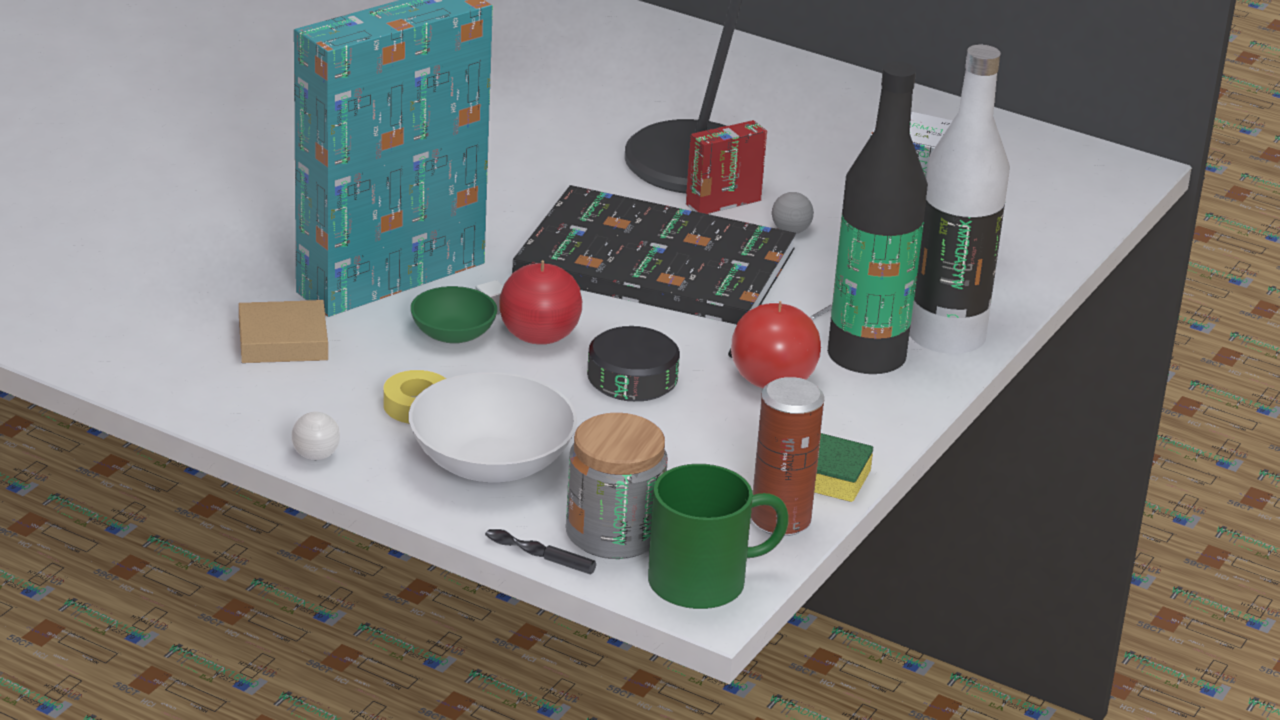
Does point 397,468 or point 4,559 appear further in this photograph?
point 4,559

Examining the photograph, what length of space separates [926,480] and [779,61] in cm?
56.1

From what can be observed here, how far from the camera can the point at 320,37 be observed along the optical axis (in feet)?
8.635

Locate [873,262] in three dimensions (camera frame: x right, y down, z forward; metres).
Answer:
(0.215, -0.090, 2.662)

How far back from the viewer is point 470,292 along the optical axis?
9.069ft

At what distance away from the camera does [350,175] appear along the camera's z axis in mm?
2694

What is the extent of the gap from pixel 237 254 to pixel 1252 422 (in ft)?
5.921

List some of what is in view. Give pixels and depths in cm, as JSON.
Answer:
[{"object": "box", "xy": [726, 167], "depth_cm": 295.3}]

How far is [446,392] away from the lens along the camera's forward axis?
259.4 cm

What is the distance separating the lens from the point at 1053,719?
11.558ft

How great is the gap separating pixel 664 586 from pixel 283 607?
4.322 feet

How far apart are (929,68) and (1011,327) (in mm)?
516

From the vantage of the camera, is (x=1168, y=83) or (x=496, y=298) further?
(x=1168, y=83)

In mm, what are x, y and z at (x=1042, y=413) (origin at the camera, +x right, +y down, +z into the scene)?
(468, 62, 3365)

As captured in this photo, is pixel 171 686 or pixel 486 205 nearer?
pixel 486 205

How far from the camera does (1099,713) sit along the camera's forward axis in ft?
11.541

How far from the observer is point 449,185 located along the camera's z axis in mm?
2781

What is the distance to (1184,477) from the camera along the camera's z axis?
398.9cm
